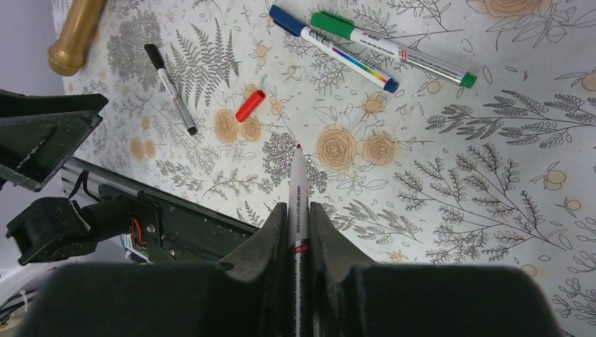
The surface at (470, 238): more than 5.7 inches from the lens or not?
(A) No (B) Yes

(B)

What's the depth to the surface at (554, 250)?
(A) 23 inches (B) 8 inches (C) 14 inches (D) 5 inches

(B)

Between the surface at (281, 159) and the surface at (370, 187), which is further from where the shot was taken?
(A) the surface at (370, 187) (B) the surface at (281, 159)

(B)

Which of the surface at (475, 121) and the surface at (211, 34) is at the greater distance from the camera?
(A) the surface at (475, 121) (B) the surface at (211, 34)

(B)

